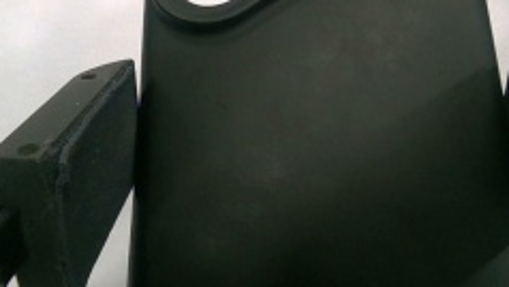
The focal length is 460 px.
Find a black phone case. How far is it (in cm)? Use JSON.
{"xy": [330, 223], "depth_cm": 7.8}
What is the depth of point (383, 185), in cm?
8.0
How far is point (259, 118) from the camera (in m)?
0.085
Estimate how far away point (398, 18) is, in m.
0.090
